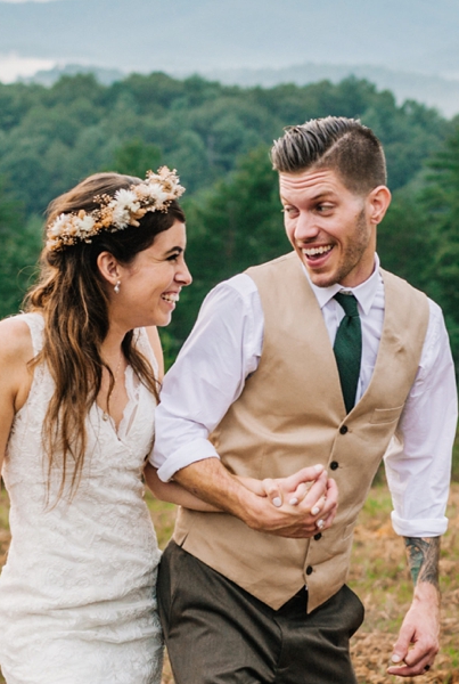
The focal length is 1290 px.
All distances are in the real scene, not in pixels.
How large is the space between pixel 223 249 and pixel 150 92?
3043 cm

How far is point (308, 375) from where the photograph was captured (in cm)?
318

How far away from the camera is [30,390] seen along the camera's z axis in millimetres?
3177

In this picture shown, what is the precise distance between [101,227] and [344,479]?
0.88 m

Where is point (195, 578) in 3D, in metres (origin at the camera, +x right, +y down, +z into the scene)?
(-0.08, 0.58, 3.13)

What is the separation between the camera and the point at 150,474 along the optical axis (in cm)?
331

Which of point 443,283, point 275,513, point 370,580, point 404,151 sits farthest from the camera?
point 404,151

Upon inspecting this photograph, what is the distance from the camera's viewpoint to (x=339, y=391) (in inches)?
126

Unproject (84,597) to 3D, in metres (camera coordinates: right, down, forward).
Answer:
(-0.35, 0.62, 3.09)

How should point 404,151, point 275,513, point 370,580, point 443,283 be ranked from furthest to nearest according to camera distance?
point 404,151, point 443,283, point 370,580, point 275,513

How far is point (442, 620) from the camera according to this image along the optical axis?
7.33 m

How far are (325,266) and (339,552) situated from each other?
726 mm

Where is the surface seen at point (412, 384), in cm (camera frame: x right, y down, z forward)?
(49, 12, 349)

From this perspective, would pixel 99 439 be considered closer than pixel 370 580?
Yes

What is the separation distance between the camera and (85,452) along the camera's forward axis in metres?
3.18

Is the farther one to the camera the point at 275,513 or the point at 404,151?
the point at 404,151

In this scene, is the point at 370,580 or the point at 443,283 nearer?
the point at 370,580

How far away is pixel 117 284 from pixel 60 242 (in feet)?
0.58

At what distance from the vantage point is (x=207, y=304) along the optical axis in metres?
3.27

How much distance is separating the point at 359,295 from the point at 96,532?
91 cm

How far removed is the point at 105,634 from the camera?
122 inches

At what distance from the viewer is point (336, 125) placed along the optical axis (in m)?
3.33

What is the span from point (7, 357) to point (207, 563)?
708 mm
